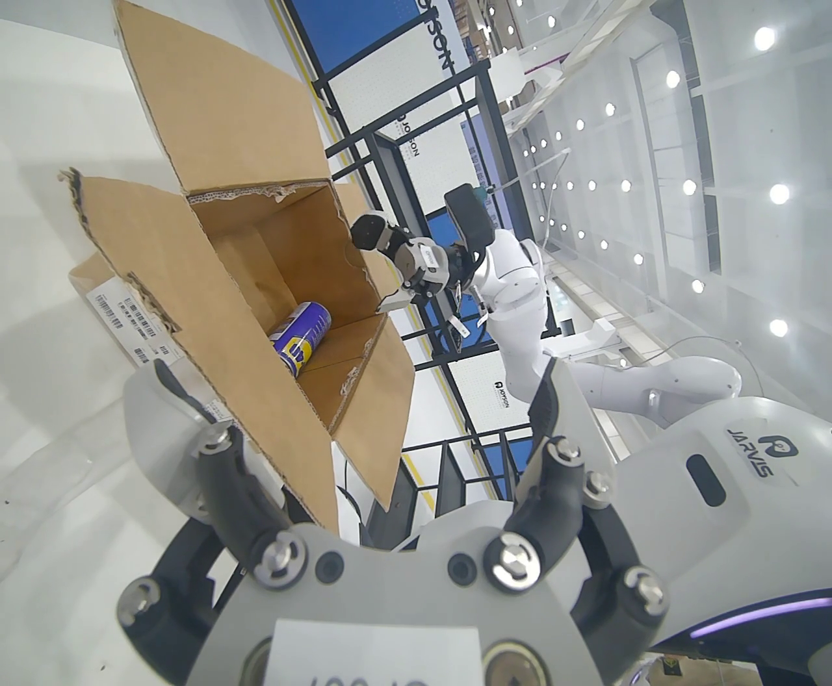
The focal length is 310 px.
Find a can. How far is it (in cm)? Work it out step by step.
Location: (304, 327)
Opposite edges: (283, 325), (317, 347)
Size in pixels = √((317 - 283)² + (347 - 325)²) = 40 px
Actual size ≈ 5.9 cm
Distance = focal length × actual size / size in pixels = 310 × 5.9 / 40 = 45.7 cm
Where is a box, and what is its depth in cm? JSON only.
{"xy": [214, 97], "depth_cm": 24.1}
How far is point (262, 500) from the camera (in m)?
0.075
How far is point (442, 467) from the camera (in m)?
1.701
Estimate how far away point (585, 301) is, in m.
5.396
